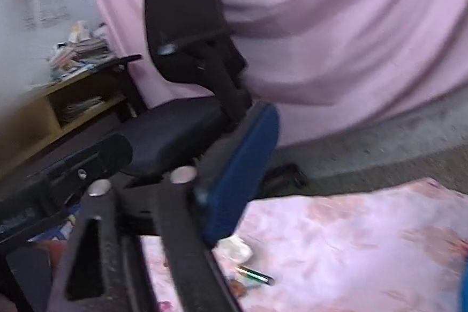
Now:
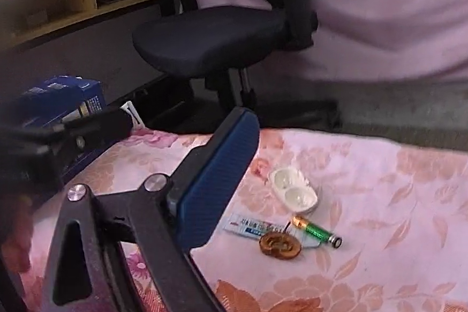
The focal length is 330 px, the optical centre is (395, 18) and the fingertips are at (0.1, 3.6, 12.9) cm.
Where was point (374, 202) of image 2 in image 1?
[292, 247]
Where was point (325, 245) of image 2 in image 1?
[261, 284]
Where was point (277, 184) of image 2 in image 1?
[223, 247]
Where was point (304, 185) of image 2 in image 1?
[241, 243]
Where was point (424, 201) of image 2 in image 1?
[327, 239]
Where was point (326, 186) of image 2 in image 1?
[259, 240]
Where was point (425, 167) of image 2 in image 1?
[329, 212]
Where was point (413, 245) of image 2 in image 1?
[321, 274]
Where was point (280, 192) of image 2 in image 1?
[226, 252]
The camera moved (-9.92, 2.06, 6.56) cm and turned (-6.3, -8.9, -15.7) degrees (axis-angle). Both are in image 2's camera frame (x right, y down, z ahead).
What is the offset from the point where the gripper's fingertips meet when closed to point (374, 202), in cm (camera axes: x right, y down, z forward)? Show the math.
Match in image 1: (292, 247)
Lens distortion: too large to triangulate
Estimated depth ≈ 23.9 cm
Right of the camera ≈ -1.8 cm
Down from the camera ≈ 15.1 cm
Offset = (right, down, depth) - fingertips = (-1.8, 15.1, 23.9) - (0.1, 3.6, 12.9) = (-1.9, 11.5, 11.0) cm
If I closed now, would that point be between the fingertips? no
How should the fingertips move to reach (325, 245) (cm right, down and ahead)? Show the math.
Match in image 1: (261, 284)
Lens distortion: too large to triangulate
Estimated depth ≈ 19.4 cm
Right of the camera ≈ -5.1 cm
Down from the camera ≈ 16.6 cm
Offset = (right, down, depth) - fingertips = (-5.1, 16.6, 19.4) - (0.1, 3.6, 12.9) = (-5.2, 13.0, 6.5) cm
If I closed now, would that point be between the fingertips? no
